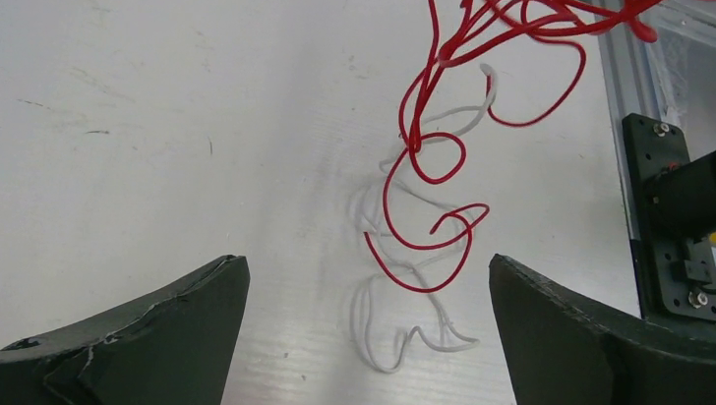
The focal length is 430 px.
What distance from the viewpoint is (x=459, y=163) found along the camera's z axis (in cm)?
33.8

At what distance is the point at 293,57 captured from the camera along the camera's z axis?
336 mm

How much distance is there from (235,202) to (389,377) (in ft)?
0.485

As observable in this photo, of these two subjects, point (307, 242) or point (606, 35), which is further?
point (606, 35)

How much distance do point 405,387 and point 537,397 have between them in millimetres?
172

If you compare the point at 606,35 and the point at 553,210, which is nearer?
the point at 553,210

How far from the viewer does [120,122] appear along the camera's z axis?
281 mm

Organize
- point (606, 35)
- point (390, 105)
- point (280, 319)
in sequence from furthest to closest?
point (606, 35) > point (390, 105) > point (280, 319)

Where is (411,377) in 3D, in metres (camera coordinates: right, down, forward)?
(0.034, 0.110, 0.264)

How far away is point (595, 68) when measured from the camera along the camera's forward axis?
0.430 meters

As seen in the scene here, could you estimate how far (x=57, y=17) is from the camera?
11.76 inches

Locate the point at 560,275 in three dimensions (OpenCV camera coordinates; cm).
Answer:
(15.6, 5.7, 32.3)

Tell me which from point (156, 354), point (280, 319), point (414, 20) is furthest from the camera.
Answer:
point (414, 20)

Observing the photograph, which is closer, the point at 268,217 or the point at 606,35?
the point at 268,217

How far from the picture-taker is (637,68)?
45.8 centimetres

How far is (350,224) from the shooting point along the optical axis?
29.4 centimetres

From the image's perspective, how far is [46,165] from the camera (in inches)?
10.17

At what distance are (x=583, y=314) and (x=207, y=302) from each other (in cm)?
9.1

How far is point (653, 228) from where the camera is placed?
361 mm

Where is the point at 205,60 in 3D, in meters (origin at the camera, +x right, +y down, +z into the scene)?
(-0.111, -0.103, 0.315)

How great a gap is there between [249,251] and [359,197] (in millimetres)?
85

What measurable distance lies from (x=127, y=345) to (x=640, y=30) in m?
0.579

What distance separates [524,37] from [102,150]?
379 millimetres
